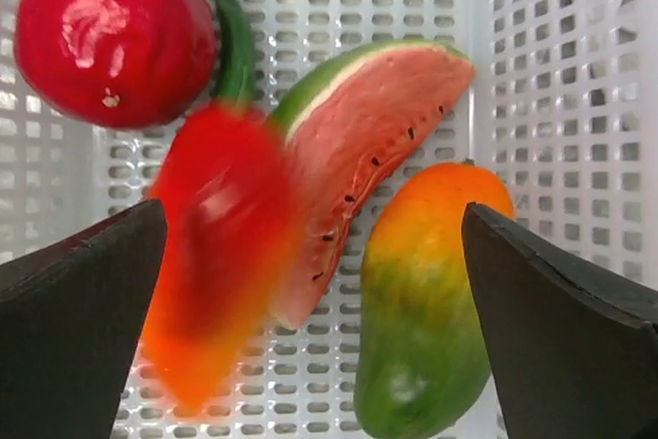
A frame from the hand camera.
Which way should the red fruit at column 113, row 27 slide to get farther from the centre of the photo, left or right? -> Left.
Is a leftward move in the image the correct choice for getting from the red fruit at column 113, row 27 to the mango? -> No.
